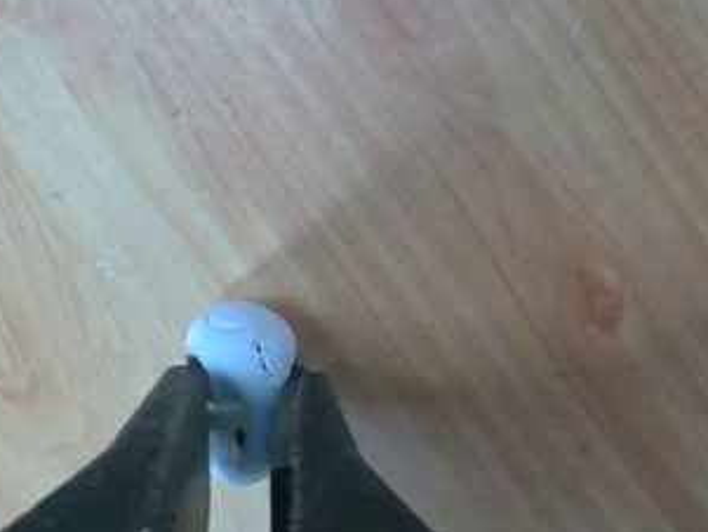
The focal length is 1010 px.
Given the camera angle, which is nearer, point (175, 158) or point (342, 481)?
point (342, 481)

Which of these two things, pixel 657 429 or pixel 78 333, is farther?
pixel 78 333

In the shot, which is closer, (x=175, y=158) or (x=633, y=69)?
(x=633, y=69)

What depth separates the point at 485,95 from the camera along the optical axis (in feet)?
0.438

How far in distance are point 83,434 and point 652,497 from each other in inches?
3.74

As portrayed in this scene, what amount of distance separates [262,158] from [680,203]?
0.058m

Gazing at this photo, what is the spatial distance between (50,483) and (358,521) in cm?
11.0

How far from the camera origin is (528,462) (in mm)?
146

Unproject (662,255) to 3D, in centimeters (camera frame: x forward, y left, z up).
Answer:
(13.1, -3.9, 0.1)

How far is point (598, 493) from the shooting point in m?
0.144

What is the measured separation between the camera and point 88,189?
0.526ft

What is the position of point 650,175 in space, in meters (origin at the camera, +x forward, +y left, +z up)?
(0.129, -0.037, 0.011)

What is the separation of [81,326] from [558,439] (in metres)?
0.080

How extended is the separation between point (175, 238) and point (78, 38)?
0.112 feet

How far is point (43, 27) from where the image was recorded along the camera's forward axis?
0.507ft

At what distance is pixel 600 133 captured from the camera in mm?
130

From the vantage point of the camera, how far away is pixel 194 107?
0.149 meters

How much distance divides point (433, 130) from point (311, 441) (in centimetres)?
4.9

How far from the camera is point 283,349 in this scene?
0.148 metres

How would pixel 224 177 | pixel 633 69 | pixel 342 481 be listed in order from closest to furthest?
1. pixel 342 481
2. pixel 633 69
3. pixel 224 177

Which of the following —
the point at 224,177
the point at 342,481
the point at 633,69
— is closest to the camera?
the point at 342,481

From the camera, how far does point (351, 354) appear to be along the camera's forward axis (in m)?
0.151

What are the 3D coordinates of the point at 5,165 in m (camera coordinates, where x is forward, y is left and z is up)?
(0.165, 0.058, 0.017)
